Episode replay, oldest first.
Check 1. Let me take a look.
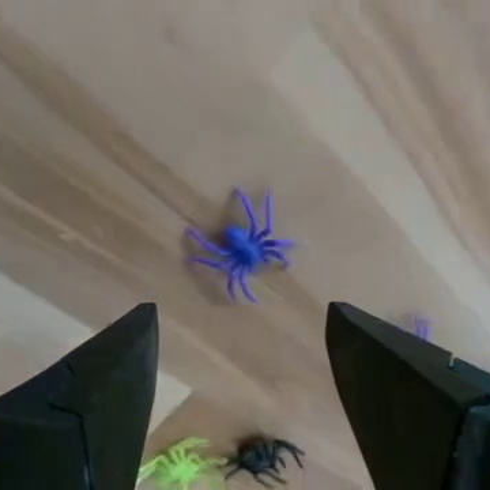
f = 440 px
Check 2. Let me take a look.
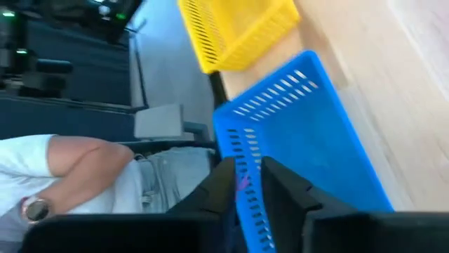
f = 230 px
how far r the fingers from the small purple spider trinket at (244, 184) 104mm away.
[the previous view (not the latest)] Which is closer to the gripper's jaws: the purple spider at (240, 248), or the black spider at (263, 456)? That's the purple spider.
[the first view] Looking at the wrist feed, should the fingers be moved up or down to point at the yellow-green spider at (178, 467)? Down, in its own frame.
